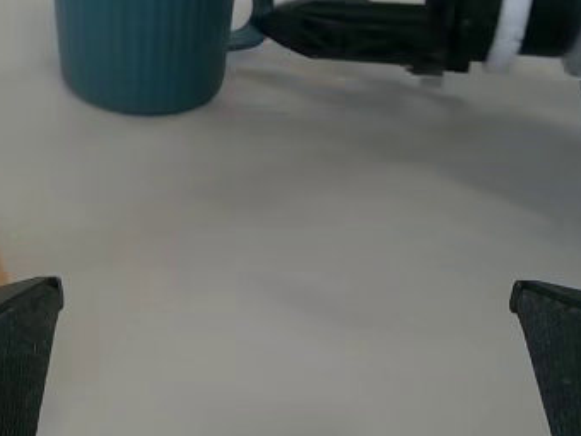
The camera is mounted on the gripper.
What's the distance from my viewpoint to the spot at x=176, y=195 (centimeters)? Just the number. 24.8
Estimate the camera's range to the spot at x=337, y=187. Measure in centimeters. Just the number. 26.9
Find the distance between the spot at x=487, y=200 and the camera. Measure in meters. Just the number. 0.279
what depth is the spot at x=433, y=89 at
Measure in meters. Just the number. 0.353
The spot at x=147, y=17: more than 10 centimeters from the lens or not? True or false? True
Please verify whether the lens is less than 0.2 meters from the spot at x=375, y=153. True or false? False
